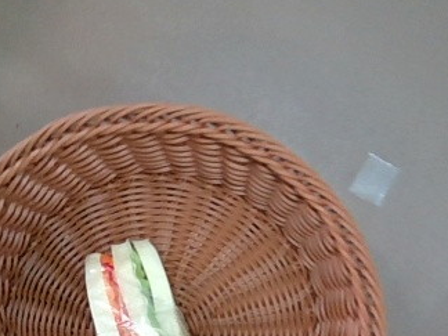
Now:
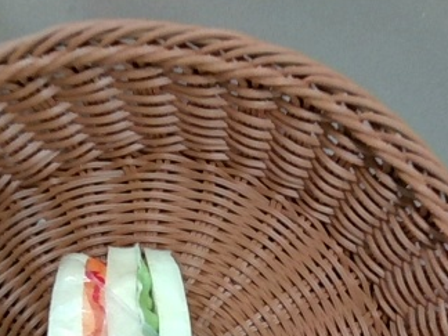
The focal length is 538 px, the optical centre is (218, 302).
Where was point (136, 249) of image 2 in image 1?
[127, 243]
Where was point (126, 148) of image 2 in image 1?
[106, 178]
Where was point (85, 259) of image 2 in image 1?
[98, 256]
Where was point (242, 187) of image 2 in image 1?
[184, 185]
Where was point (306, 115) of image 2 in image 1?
[207, 142]
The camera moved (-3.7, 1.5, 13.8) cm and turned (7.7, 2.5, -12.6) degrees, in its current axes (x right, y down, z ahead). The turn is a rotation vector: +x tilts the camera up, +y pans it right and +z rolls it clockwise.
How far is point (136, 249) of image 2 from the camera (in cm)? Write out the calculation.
Match in image 1: (127, 243)
Lens distortion: small
With the camera's turn undone = (127, 243) rotated by (-7.7, -2.5, 12.6) degrees = (111, 294)
Disparity in y = 294 - 249 = 45 px
Pixels from centre = 294 - 302 = -8 px
Depth = (focal length × move down - pixels from centre × move ahead) / disparity = (538 × 1.5 - (-8) × 13.8) / 45 = (807 - (-110.4)) / 45 = 917.4 / 45 = 20.4 cm
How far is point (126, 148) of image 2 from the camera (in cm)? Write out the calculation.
Match in image 1: (106, 178)
Lens distortion: small
With the camera's turn undone = (106, 178) rotated by (-7.7, -2.5, 12.6) degrees = (106, 228)
Disparity in y = 228 - 148 = 80 px
Pixels from centre = 228 - 302 = -74 px
Depth = (focal length × move down - pixels from centre × move ahead) / disparity = (538 × 1.5 - (-74) × 13.8) / 80 = (807 - (-1021.2)) / 80 = 1828.2 / 80 = 22.9 cm
